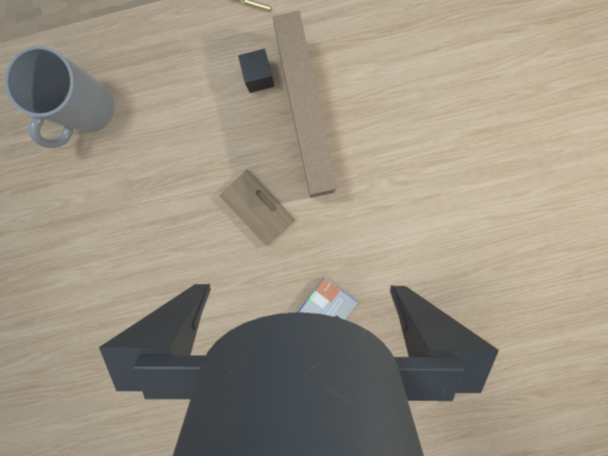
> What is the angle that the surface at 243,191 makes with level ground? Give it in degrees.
0
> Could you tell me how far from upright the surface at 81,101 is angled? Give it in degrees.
1
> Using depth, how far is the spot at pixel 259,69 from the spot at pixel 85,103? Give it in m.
0.199
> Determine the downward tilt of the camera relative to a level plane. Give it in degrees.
88
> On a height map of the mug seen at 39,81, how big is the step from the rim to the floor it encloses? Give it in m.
0.075
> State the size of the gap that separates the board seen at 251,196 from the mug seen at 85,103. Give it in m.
0.171
